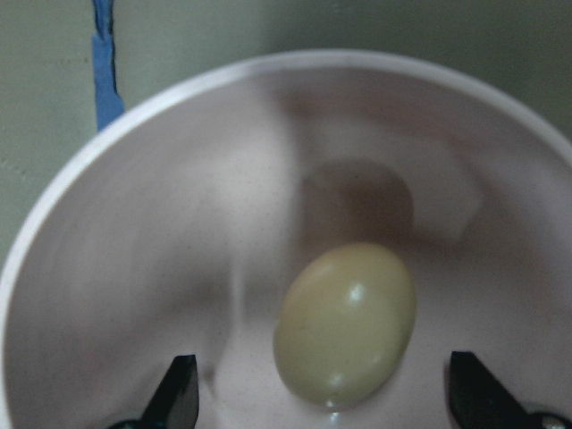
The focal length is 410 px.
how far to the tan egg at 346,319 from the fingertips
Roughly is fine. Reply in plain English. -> Right now, the tan egg at 346,319 is 4 centimeters from the gripper tips.
